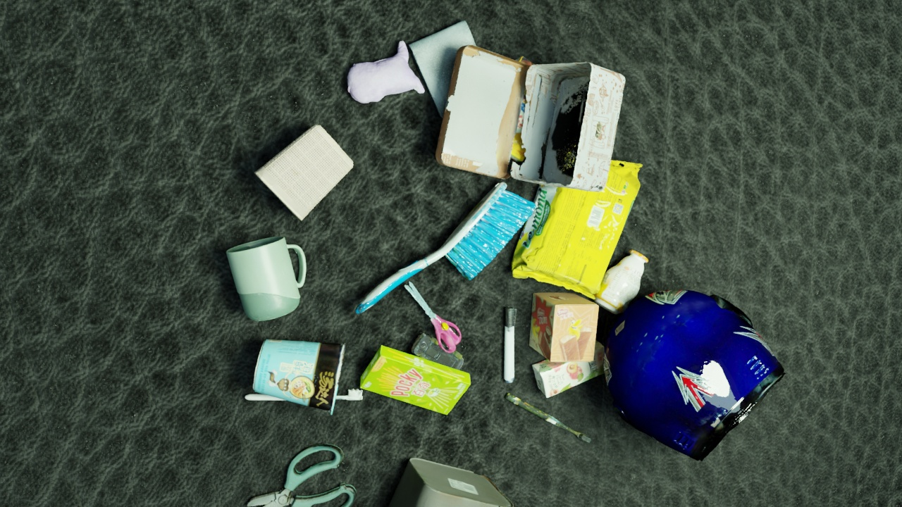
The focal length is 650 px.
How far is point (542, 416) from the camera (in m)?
1.119
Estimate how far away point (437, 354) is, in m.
1.027
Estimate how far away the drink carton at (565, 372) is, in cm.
110.5
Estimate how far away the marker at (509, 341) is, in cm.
108.5
